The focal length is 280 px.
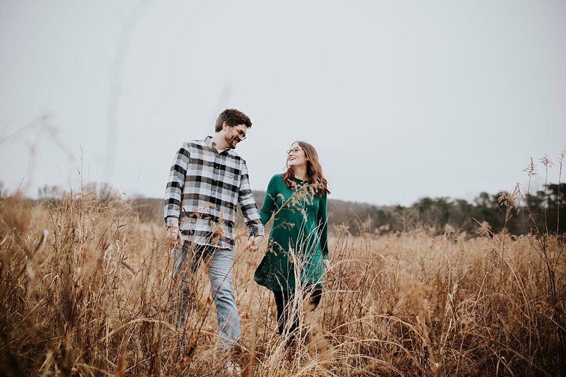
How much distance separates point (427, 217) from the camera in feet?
39.9

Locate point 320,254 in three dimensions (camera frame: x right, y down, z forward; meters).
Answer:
(0.34, 0.60, 2.47)

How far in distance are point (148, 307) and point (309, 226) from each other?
147cm

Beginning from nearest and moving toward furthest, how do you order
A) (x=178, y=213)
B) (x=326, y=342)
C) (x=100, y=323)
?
(x=100, y=323) < (x=326, y=342) < (x=178, y=213)

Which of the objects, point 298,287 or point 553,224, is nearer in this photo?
point 298,287

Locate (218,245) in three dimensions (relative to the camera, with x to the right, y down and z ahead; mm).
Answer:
(-509, 452, 2176)

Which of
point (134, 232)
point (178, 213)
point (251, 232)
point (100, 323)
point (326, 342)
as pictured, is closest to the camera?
point (100, 323)

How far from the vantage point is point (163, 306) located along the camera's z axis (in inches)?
53.7

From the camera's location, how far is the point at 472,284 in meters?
3.59

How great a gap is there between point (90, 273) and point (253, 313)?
2.11 metres

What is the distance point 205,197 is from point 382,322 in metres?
1.74

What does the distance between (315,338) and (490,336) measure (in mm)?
1277

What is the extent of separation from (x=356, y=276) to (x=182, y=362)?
138 centimetres

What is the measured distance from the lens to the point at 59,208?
1.90 m

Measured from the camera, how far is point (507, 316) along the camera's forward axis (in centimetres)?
224

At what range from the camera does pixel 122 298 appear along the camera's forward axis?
1.77m

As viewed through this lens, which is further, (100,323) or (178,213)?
(178,213)

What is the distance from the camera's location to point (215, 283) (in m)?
2.13

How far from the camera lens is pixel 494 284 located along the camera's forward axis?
2635 millimetres

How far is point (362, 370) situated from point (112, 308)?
1497 millimetres

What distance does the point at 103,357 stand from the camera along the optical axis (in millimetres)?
1365

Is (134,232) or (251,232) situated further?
(134,232)

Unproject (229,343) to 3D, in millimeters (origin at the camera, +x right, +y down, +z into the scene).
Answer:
(-319, 929, 1645)
